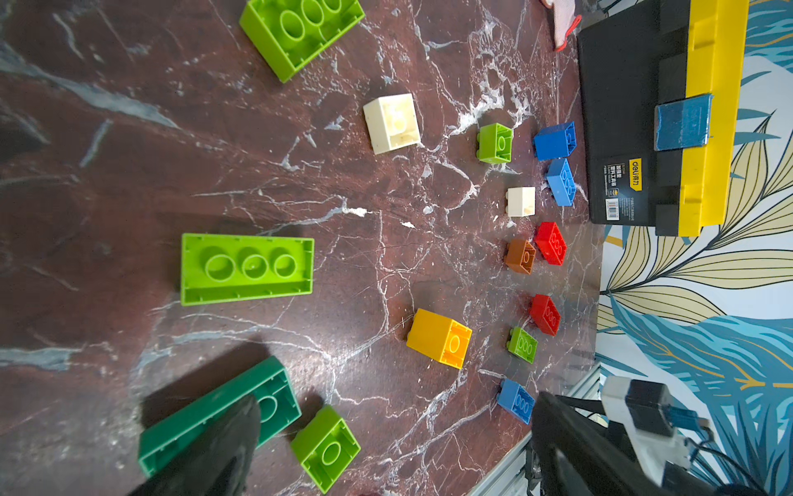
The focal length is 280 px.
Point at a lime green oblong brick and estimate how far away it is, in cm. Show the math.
Pixel: (326, 447)
Edge pixels: (304, 428), (345, 468)
Apparent size = sqrt((345 - 304)^2 + (468 - 428)^2) = 57 px
True size ≈ 3.8 cm
Distance = focal length * true size / apparent size = 280 * 3.8 / 57 = 18.7 cm
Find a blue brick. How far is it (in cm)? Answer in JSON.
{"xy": [554, 140], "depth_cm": 35.9}
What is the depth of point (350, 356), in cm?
20.9
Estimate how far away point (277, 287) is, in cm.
16.1
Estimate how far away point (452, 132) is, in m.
0.27
